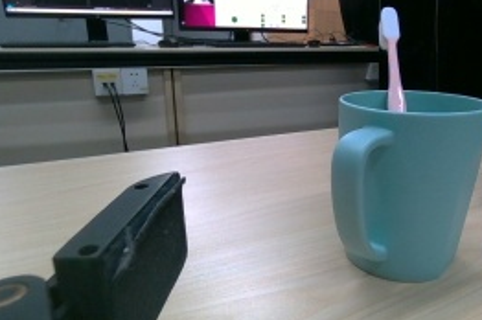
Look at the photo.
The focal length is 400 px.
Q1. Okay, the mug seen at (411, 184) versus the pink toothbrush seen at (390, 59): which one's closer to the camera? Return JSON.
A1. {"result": "mug"}

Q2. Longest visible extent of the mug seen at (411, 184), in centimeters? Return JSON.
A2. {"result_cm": 12.4}

